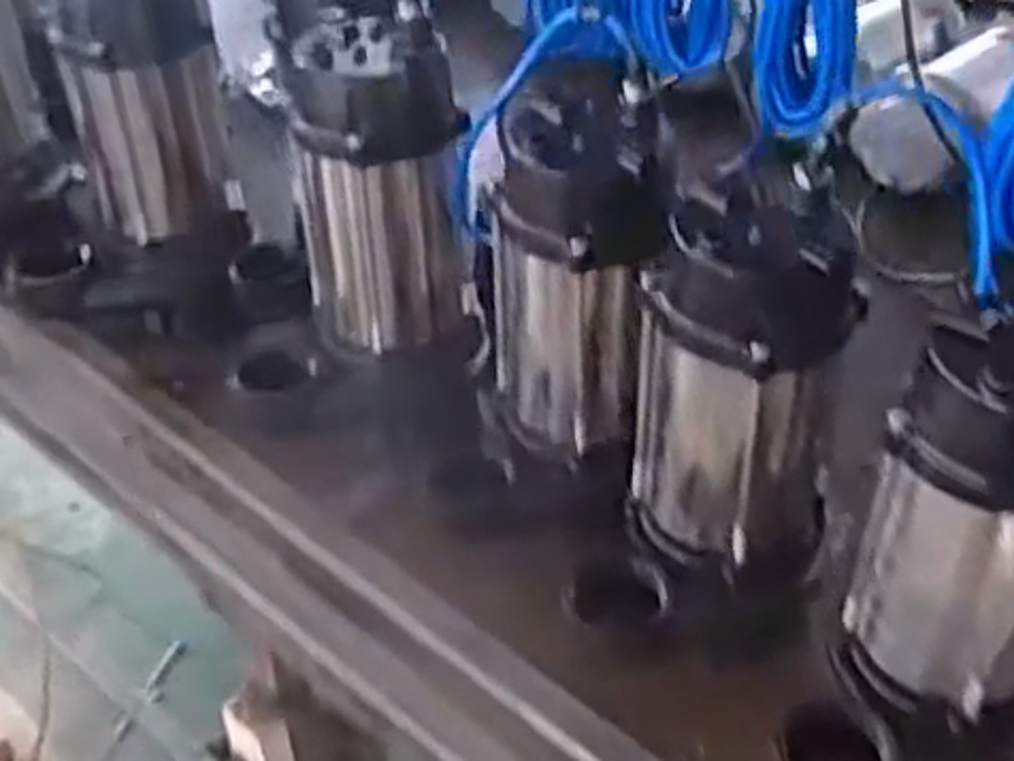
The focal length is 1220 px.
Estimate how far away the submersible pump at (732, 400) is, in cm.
80.5
